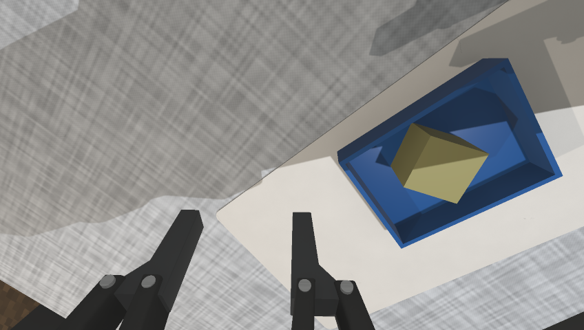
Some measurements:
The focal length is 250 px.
farther item, the spot at pixel (x=13, y=143) vs the tray near (x=472, y=119): The spot at pixel (x=13, y=143)
nearer to lens (the block near (x=436, y=163) / the spot at pixel (x=149, y=200)): The block near (x=436, y=163)
farther from viewpoint the spot at pixel (x=47, y=160) vs the spot at pixel (x=525, y=5): The spot at pixel (x=47, y=160)
more distant: the spot at pixel (x=78, y=188) or the spot at pixel (x=375, y=66): The spot at pixel (x=78, y=188)
the spot at pixel (x=463, y=44) observed depth: 19 cm
